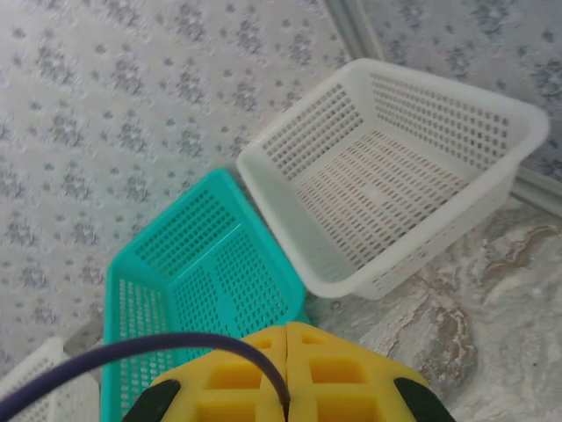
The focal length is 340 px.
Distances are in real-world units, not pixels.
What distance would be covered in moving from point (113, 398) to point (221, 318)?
165 mm

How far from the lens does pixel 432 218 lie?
29.2 centimetres

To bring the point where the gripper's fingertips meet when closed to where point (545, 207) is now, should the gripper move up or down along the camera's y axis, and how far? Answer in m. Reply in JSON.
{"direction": "up", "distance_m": 0.039}

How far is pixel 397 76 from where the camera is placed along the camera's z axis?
18.21 inches

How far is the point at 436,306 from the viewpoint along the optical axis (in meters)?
0.350

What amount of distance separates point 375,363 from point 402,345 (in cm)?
31.3

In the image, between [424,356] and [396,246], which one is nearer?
[396,246]

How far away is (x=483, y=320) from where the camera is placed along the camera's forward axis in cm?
31.9

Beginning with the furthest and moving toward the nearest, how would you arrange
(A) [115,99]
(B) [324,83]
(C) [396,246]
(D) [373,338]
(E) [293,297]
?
(B) [324,83], (A) [115,99], (D) [373,338], (E) [293,297], (C) [396,246]

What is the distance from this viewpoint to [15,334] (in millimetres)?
608

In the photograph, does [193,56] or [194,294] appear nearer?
[193,56]

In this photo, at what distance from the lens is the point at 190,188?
1.918 feet

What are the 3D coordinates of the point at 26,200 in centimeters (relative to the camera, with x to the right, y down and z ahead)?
(-38.2, -1.7, 50.7)

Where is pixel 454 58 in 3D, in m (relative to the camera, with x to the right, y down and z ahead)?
(0.211, -0.188, 0.417)

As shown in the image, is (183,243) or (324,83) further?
(183,243)

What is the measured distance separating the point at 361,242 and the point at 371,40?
1.070 ft

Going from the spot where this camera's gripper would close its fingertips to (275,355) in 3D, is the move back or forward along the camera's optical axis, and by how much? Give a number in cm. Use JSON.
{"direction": "back", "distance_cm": 2.1}

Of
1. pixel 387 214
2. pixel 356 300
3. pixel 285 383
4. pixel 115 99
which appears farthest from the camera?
pixel 115 99

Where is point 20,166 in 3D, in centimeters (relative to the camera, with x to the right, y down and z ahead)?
(-37.2, -6.4, 48.3)

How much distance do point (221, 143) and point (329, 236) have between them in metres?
0.242

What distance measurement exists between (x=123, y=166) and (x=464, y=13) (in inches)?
19.47

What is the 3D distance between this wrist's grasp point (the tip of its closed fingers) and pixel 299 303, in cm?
22.5

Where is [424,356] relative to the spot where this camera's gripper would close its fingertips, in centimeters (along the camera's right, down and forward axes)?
(13.6, 10.4, 23.4)

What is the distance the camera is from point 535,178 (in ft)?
1.287

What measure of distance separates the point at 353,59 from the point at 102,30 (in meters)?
0.378

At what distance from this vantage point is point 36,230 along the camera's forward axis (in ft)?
1.750

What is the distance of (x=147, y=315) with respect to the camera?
530 millimetres
